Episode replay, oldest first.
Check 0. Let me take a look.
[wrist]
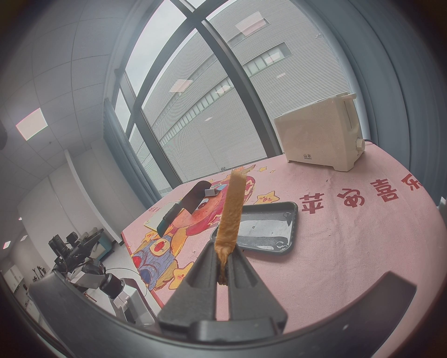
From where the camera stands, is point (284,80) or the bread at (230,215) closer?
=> The bread at (230,215)
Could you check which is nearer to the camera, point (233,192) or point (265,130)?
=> Point (233,192)
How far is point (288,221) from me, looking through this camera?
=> Approx. 181 millimeters
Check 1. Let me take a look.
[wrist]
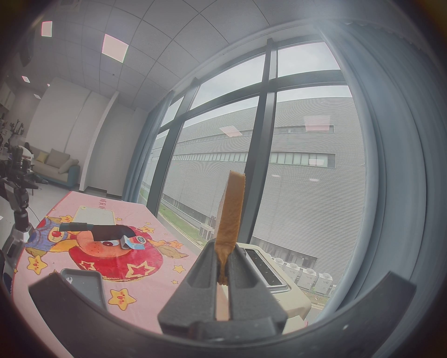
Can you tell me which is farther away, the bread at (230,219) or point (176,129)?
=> Point (176,129)
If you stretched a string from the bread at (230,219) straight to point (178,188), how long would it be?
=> Approx. 1406 millimeters
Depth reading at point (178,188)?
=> Approx. 1376 millimeters
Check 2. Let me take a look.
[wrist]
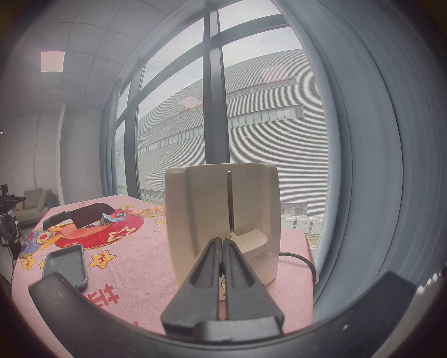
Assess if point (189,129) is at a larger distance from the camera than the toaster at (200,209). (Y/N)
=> Y
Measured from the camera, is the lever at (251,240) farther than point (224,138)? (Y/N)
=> N
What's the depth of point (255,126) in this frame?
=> Approx. 605 millimeters
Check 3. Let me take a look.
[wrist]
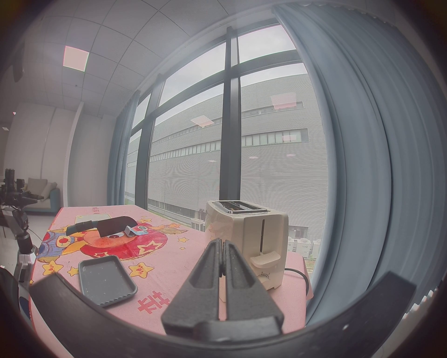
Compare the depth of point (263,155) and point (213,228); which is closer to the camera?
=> Point (213,228)
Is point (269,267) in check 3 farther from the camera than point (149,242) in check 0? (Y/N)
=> N
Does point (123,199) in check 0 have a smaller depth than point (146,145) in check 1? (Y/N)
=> N
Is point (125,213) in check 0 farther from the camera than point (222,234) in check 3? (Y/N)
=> Y
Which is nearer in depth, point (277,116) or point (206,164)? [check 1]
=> Point (277,116)
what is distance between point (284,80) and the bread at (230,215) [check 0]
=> Approx. 828 millimeters
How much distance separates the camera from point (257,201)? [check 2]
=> Approx. 117 millimeters
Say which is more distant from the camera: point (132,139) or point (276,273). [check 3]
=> Point (132,139)
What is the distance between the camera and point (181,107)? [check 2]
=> Approx. 932 millimeters
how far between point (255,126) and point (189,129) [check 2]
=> Approx. 540 millimeters
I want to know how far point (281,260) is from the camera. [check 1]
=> Approx. 551 millimeters
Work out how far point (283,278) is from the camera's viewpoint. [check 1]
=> Approx. 152 millimeters
